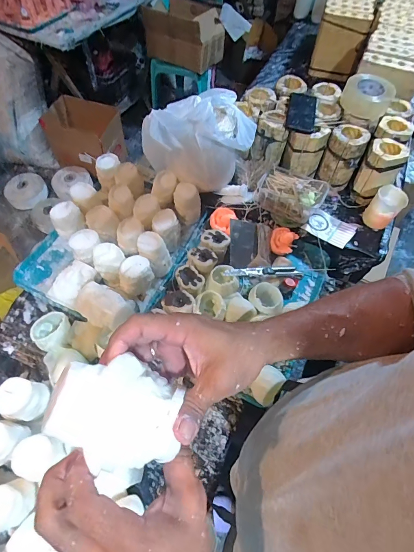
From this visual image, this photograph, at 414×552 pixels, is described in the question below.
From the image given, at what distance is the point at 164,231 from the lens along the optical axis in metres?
0.767

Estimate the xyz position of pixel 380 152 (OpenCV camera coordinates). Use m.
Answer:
(0.431, -0.306, 0.786)

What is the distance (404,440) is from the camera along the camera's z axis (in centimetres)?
19.8

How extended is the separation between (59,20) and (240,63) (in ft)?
3.880

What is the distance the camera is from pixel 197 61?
1784mm

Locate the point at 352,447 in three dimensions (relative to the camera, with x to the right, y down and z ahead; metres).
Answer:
(0.105, 0.124, 0.230)

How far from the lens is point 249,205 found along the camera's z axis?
33.72 inches

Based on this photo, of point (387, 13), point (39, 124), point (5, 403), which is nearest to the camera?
point (5, 403)

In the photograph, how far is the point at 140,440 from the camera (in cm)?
24.9

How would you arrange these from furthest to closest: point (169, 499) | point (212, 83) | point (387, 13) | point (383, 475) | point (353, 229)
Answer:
point (212, 83)
point (387, 13)
point (353, 229)
point (169, 499)
point (383, 475)

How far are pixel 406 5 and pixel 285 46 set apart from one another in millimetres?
431

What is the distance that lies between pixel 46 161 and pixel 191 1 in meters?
1.245

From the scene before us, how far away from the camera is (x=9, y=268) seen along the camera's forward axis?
108.1 centimetres

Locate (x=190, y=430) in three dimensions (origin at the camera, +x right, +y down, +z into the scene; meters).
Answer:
(-0.013, 0.121, 0.248)

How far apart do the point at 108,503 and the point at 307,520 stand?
14.5 cm

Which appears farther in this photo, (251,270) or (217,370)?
(251,270)

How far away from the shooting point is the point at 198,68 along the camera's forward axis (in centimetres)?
184.5

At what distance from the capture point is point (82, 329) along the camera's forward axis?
68.5 centimetres

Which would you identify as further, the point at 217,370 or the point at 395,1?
the point at 395,1

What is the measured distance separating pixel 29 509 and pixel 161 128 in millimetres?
760

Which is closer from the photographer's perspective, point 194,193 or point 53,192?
point 194,193

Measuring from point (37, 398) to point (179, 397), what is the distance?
451 mm

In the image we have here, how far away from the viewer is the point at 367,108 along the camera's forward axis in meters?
0.887
